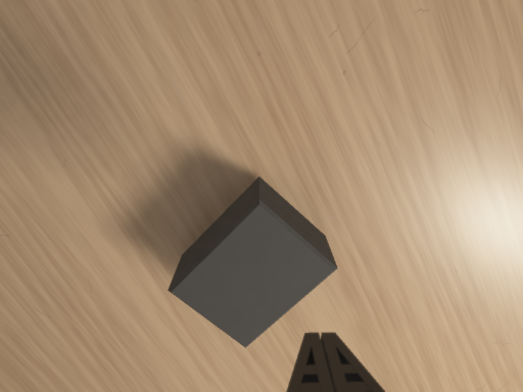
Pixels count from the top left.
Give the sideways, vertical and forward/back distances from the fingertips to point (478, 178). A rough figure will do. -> Travel 10 cm to the right, 3 cm up and 9 cm forward.
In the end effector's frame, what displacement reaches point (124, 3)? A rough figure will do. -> 8 cm to the left, 11 cm up and 9 cm forward in the gripper frame.
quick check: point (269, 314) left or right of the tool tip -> Easy: left.
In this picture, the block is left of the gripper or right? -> Confirmed: left.
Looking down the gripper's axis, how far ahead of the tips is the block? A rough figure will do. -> About 5 cm, forward only.
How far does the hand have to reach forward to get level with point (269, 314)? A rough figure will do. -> Approx. 5 cm.
